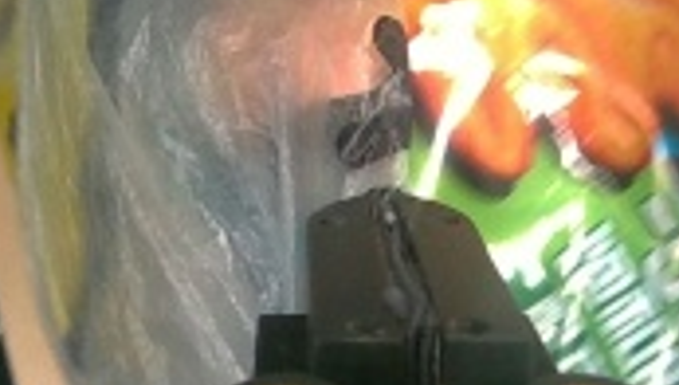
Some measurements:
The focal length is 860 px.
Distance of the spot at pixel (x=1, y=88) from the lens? 27.2 cm
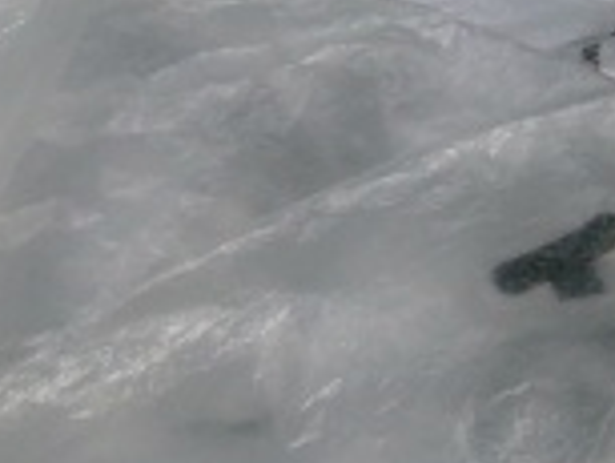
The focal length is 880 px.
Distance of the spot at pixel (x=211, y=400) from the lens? 12.6 cm
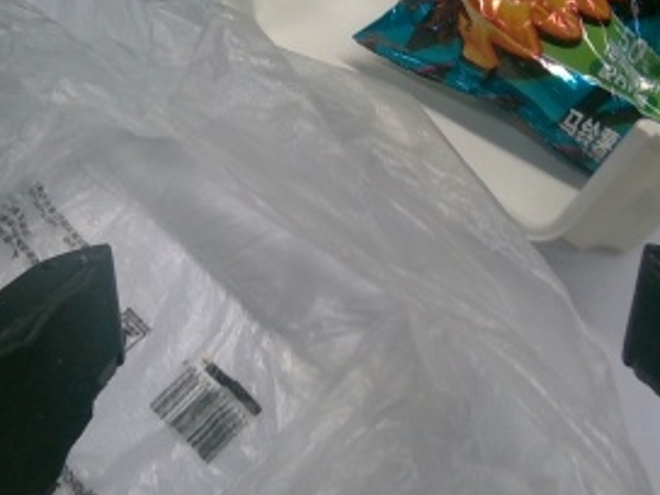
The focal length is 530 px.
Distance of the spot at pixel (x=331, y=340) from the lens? 21.4 cm
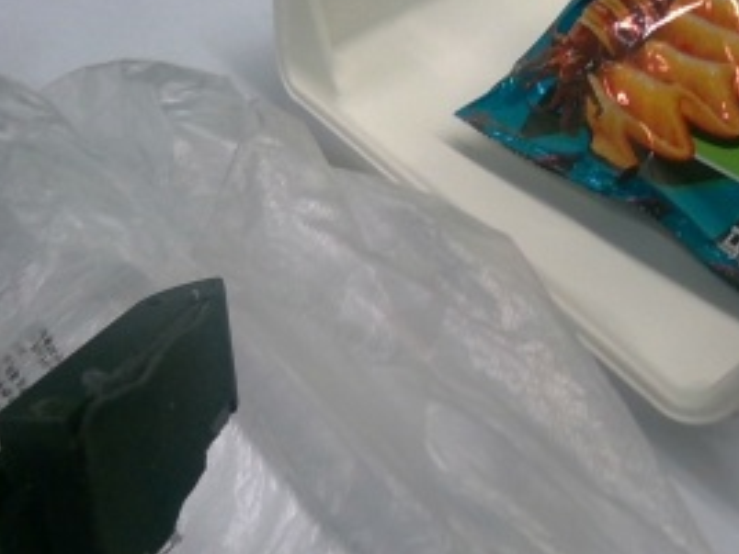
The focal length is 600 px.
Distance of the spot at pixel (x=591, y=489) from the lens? 18.9 cm
